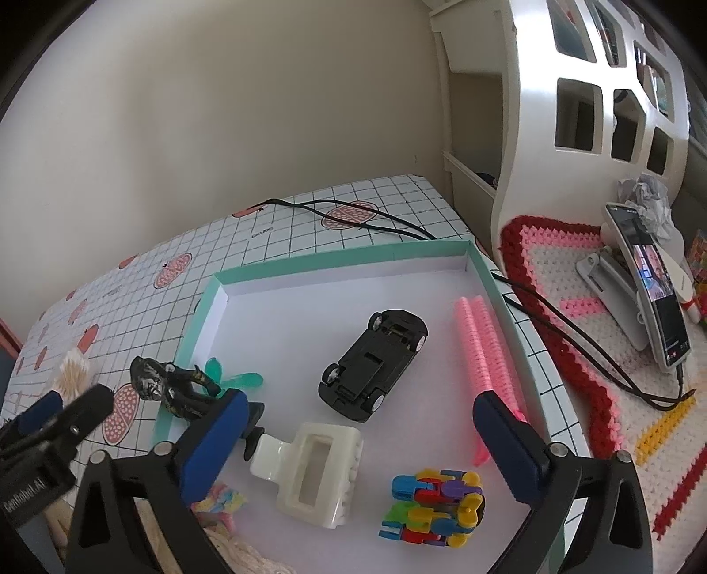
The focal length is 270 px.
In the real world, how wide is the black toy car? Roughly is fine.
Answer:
33 millimetres
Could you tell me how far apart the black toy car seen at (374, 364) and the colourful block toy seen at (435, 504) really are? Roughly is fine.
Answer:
79 millimetres
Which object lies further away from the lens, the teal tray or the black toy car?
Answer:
The teal tray
